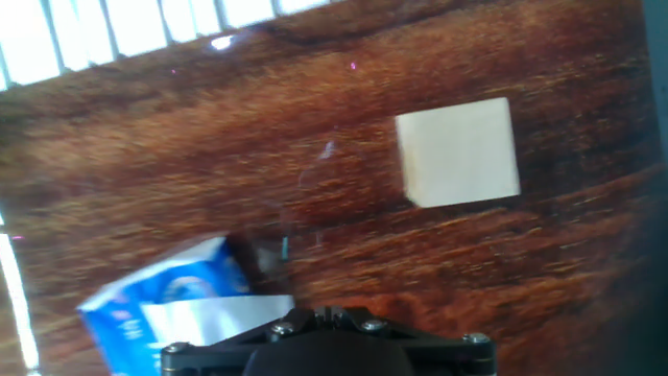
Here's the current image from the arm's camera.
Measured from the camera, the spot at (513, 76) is 34.0 centimeters away.
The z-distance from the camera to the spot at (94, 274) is 34.9 centimeters.
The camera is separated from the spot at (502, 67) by 33.9 centimeters.
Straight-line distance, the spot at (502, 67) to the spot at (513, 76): 1.0 centimeters.
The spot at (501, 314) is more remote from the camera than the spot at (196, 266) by 4.8 centimeters.
